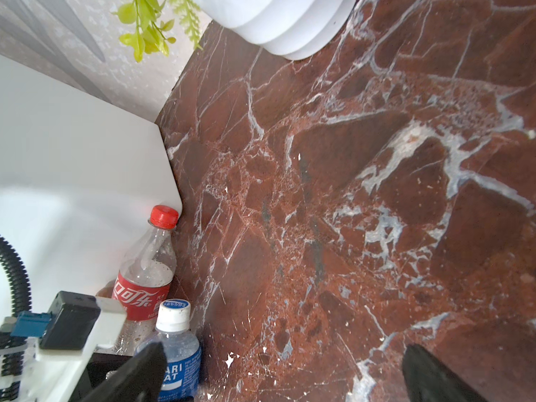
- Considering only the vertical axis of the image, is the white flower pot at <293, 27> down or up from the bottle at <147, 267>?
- up
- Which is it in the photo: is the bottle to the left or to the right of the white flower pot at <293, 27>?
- left
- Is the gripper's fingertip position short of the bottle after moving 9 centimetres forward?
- yes
